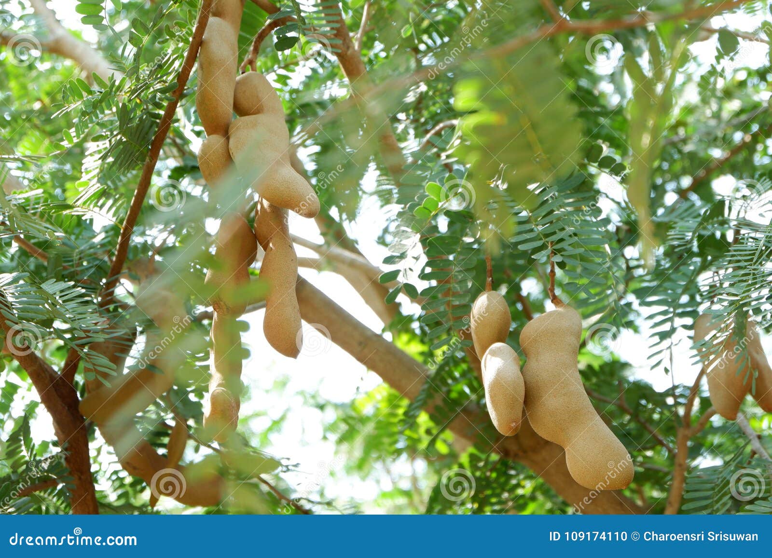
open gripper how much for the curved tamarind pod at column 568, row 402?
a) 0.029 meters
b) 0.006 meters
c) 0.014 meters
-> a)
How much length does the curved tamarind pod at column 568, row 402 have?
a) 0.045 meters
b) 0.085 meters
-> b)
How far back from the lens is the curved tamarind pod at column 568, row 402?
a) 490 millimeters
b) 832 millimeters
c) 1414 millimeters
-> a)
